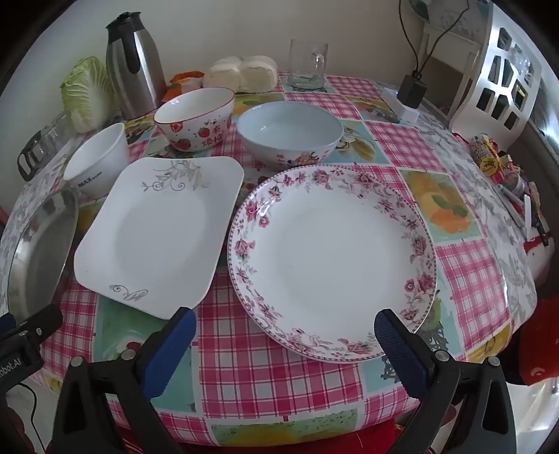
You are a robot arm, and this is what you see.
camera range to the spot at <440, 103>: 49.5cm
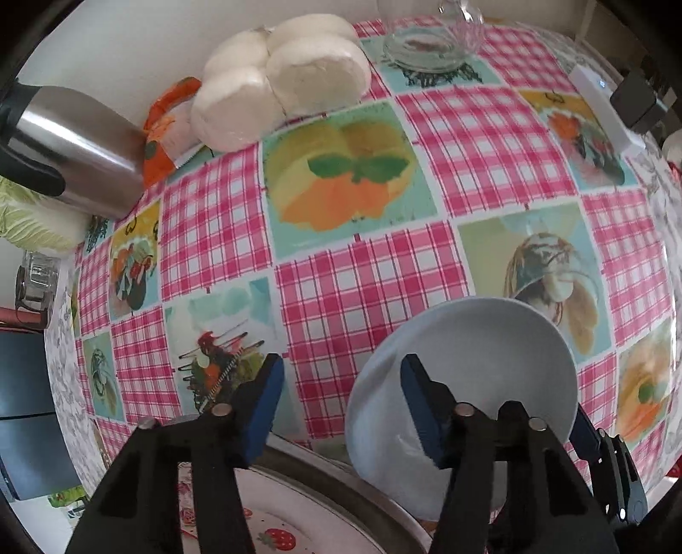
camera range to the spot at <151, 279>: 21.1cm
